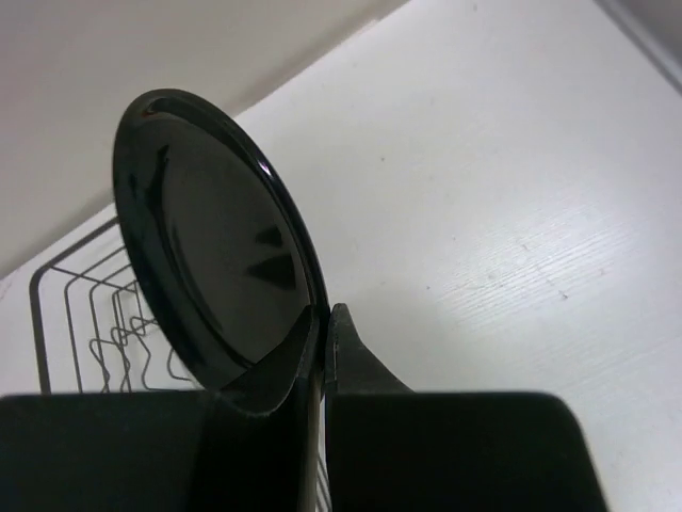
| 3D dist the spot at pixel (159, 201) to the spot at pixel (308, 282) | 0.099 m |
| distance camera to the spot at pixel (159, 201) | 0.197 m |
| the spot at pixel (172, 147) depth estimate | 0.175 m |
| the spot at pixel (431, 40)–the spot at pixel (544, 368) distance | 0.377 m |
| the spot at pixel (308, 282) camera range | 0.143 m |
